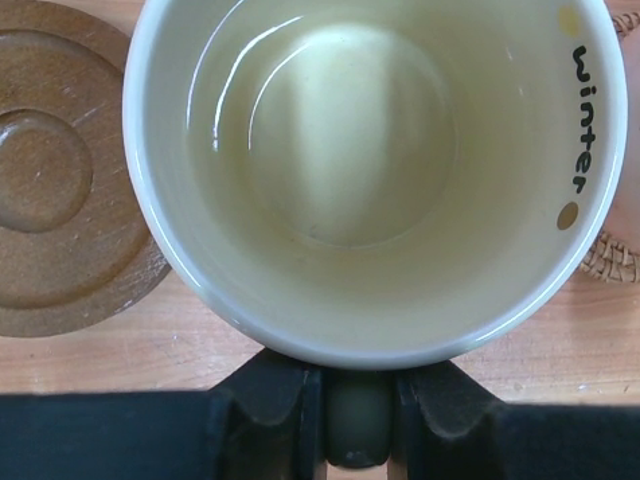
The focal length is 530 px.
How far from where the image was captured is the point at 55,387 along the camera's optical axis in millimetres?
190

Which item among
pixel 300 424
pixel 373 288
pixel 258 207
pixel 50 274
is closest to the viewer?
pixel 300 424

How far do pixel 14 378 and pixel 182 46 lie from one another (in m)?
0.147

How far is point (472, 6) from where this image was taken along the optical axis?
11.3 cm

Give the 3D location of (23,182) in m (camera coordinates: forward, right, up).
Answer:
(0.183, -0.099, 0.019)

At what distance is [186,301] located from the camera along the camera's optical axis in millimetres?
189

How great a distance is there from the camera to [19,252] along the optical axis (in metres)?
0.181

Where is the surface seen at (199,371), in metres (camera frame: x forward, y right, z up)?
(0.189, -0.042, -0.047)

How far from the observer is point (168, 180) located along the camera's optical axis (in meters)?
0.096

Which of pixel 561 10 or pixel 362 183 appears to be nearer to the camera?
pixel 561 10

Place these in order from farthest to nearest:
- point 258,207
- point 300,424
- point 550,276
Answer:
point 258,207 > point 550,276 > point 300,424

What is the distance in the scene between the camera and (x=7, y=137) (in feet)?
0.598

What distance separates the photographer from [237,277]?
0.334 ft

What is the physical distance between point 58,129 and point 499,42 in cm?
14.4

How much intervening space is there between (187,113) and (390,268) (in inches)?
2.30

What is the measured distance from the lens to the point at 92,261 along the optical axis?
0.593ft

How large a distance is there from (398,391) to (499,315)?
0.023 m

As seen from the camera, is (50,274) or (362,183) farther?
(50,274)

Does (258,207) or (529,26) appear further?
(258,207)

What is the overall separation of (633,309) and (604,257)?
26mm

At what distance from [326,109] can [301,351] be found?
2.99 inches

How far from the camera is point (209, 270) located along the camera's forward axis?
0.307ft

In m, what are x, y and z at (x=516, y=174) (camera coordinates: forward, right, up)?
(0.116, 0.045, 0.015)
